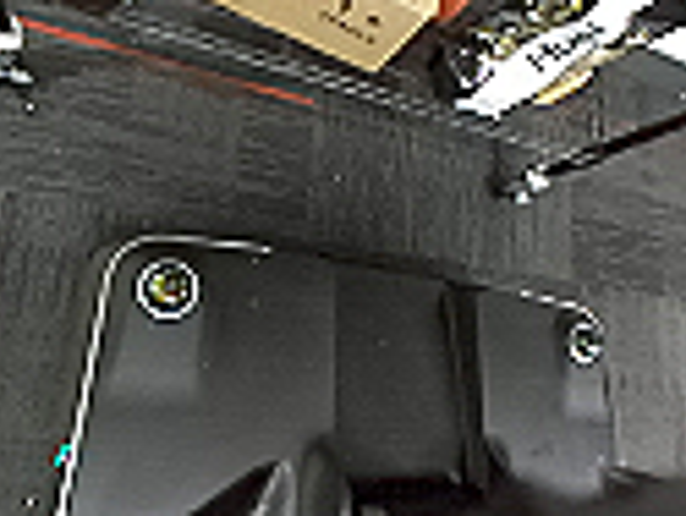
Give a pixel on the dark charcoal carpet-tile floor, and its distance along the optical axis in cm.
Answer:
[19,277], 64.8 cm

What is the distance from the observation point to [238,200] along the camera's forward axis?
791 mm

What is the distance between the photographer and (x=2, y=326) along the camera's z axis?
635 mm

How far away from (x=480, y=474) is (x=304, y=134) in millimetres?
596

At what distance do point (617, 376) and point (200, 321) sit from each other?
100.0cm

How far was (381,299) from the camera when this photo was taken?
608mm

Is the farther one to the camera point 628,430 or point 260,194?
point 628,430

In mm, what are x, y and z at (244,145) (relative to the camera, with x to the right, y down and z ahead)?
(-160, -183, 808)

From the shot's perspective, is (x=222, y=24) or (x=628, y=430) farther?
(x=628, y=430)

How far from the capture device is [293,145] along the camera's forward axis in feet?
2.777

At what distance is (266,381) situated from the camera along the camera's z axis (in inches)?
18.81

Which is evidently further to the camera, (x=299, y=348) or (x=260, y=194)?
(x=260, y=194)

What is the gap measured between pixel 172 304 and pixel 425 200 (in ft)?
1.978

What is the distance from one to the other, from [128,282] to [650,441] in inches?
46.52

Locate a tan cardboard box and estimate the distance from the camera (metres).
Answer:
[337, 24], 0.592 metres

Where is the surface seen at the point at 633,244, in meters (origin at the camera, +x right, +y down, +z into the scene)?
(0.702, -0.033, 1.175)

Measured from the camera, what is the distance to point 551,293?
3.425 feet

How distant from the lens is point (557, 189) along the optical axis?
109.7cm

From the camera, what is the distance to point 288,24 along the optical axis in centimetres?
60.6
